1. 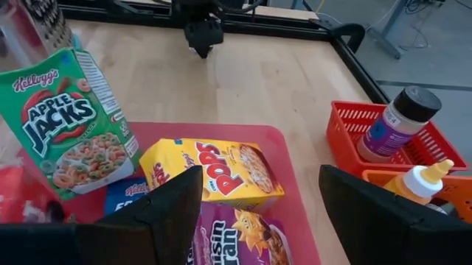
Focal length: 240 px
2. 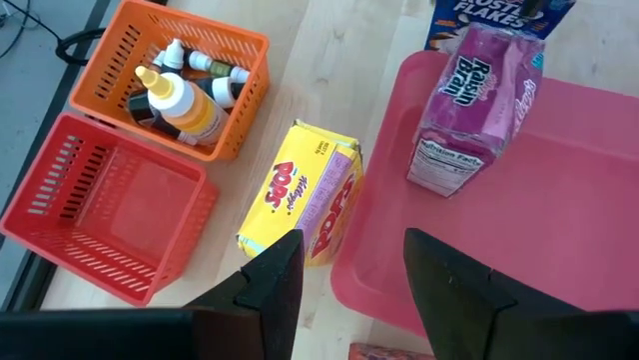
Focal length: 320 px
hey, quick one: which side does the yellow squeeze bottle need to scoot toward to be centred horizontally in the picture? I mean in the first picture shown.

left

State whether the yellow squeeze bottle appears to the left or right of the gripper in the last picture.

left

